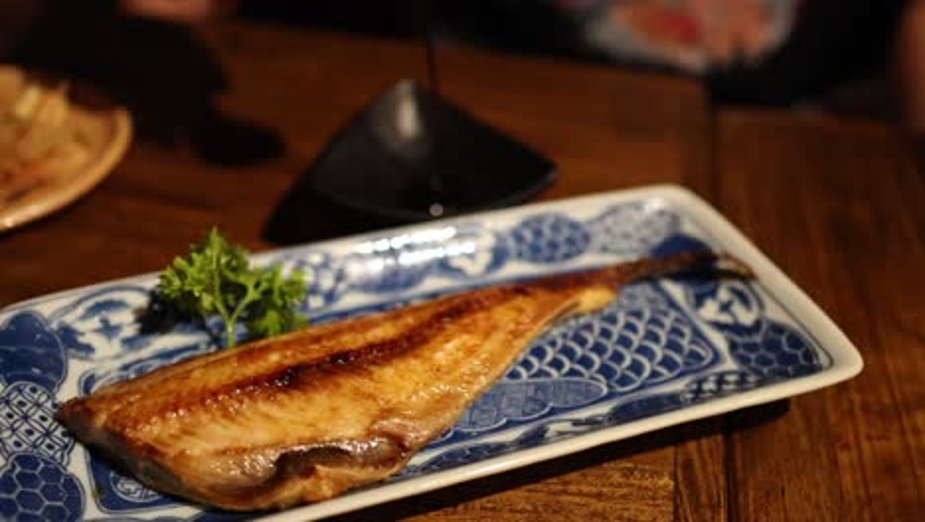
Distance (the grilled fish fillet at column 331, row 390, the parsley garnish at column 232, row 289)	6.8 centimeters
